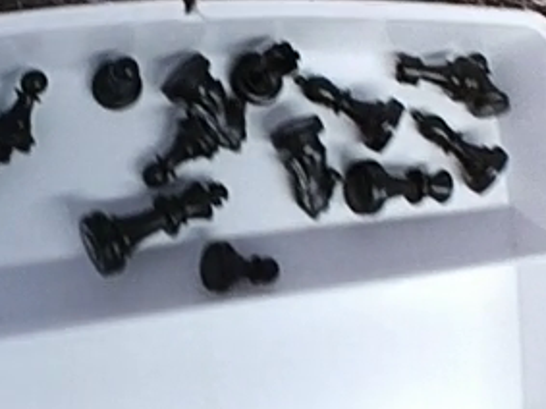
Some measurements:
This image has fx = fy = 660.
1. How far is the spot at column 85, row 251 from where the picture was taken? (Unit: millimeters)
188
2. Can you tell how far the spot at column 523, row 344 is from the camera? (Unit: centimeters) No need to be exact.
25
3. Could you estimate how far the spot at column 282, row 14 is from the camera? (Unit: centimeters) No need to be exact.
19
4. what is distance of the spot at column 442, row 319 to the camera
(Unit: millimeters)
237
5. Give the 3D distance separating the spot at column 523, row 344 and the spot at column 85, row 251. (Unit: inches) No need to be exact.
7
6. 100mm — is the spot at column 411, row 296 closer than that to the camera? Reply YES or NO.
NO
